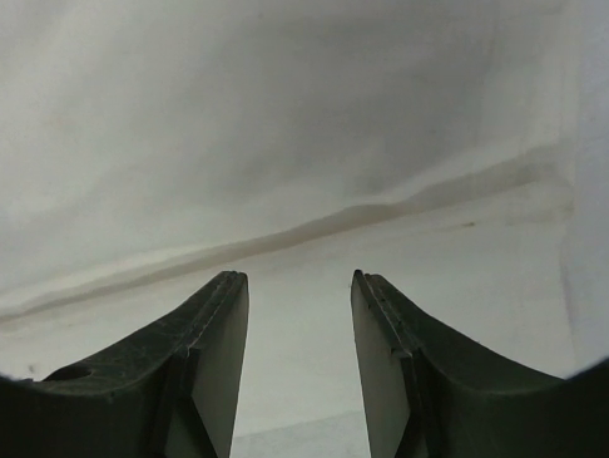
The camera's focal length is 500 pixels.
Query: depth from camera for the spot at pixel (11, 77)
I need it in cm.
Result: Relative to the camera, the spot at pixel (11, 77) sits at a depth of 14.6 cm.
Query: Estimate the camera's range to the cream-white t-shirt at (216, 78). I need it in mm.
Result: Measured from the camera, the cream-white t-shirt at (216, 78) is 152 mm away.
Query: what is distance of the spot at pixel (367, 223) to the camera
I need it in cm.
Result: From the viewpoint of this photo, the spot at pixel (367, 223) is 18.8 cm away.
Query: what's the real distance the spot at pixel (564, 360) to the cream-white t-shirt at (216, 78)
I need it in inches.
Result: The spot at pixel (564, 360) and the cream-white t-shirt at (216, 78) sit about 8.4 in from each other.
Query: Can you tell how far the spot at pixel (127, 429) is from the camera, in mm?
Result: The estimated depth of the spot at pixel (127, 429) from the camera is 52 mm.
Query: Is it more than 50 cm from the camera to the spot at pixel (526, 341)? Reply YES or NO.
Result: NO
